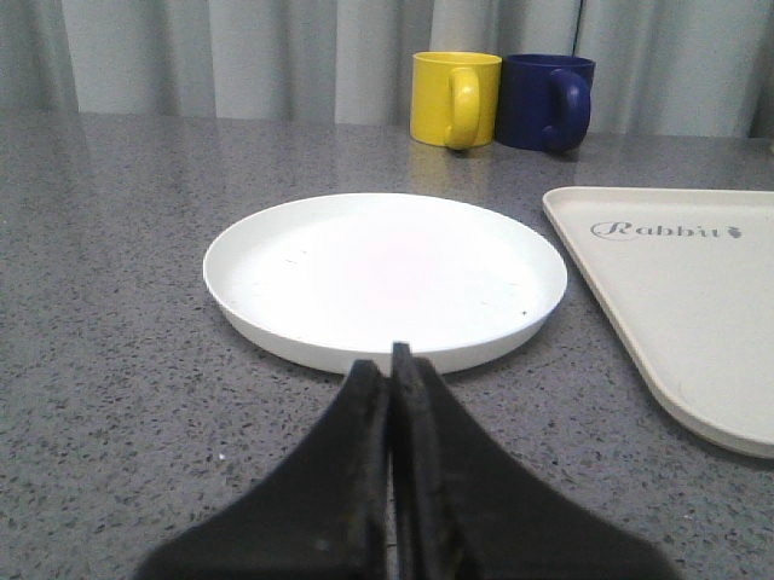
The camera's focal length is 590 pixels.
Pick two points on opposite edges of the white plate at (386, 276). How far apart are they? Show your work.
True size ≈ 17.1 cm
Edge pixels: (204, 283), (566, 283)
Apparent size = 566 - 204 = 362 px
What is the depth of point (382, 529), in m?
0.078
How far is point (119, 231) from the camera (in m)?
0.377
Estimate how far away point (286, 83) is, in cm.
67.8
